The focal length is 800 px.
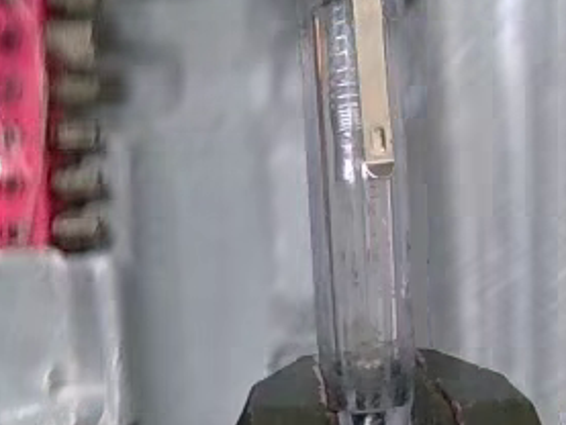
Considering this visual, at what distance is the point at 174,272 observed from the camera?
0.445ft

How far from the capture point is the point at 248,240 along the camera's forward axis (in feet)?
0.44

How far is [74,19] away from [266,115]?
36mm

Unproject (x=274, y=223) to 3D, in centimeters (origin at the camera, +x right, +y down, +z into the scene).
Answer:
(-0.1, 0.2, 13.4)

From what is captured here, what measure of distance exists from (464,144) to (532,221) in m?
0.01

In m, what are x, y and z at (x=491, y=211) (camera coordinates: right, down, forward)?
(0.031, 0.000, 0.119)

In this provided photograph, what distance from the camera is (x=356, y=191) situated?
10.1 centimetres

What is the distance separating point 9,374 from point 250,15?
0.07 metres

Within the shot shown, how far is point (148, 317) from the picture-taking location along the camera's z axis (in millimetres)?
135

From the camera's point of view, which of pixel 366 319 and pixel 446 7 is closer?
pixel 366 319

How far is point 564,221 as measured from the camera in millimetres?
119

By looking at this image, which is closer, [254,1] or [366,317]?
[366,317]

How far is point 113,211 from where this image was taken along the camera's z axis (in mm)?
138

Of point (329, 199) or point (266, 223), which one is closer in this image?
point (329, 199)

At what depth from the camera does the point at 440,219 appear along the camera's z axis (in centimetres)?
12.1

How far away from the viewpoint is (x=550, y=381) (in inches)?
4.55

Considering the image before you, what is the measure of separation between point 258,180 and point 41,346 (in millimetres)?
45

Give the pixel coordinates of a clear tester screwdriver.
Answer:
[348, 231]
